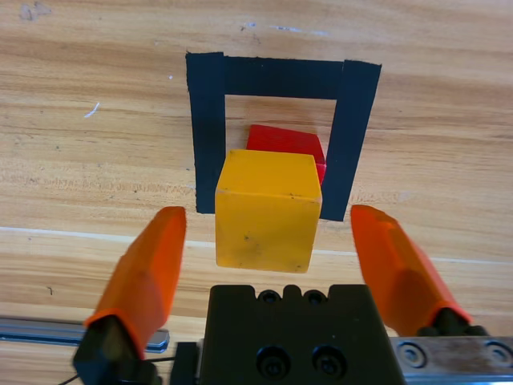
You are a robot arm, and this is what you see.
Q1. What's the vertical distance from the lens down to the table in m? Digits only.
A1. 0.177

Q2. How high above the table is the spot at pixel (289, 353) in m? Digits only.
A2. 0.140

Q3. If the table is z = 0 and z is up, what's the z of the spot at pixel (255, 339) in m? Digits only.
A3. 0.137

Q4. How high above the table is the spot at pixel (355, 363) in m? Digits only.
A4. 0.141

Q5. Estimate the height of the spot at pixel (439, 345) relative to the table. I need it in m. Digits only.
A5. 0.131

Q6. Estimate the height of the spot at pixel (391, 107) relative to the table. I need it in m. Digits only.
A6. 0.000

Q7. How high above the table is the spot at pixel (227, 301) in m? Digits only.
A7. 0.127

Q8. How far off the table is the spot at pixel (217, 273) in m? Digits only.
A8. 0.000

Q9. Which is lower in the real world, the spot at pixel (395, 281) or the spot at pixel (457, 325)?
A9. spot at pixel (395, 281)

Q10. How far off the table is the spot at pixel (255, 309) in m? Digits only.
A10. 0.129

